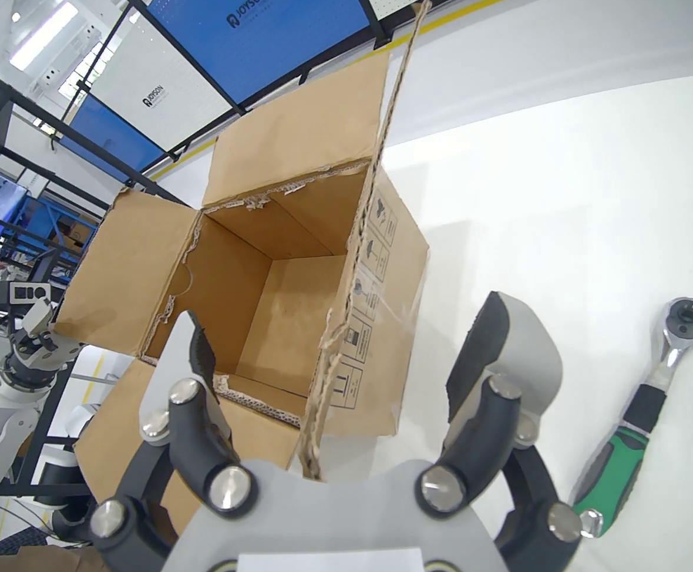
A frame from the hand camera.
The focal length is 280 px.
Can you tell how far pixel (623, 242) is from the camera?
(1) 51.5 cm
(2) 208.4 cm
(3) 25.6 cm
(4) 103.6 cm
3
What's the depth to the ratchet wrench near (657, 379)?
(1) 14.5 cm
(2) 20.8 cm
2
What's the distance to pixel (181, 175) from the camera position?
(1) 282.1 cm
(2) 134.7 cm
1
Pixel (596, 44) or pixel (487, 258), farther from camera?
(1) pixel (487, 258)
(2) pixel (596, 44)
2
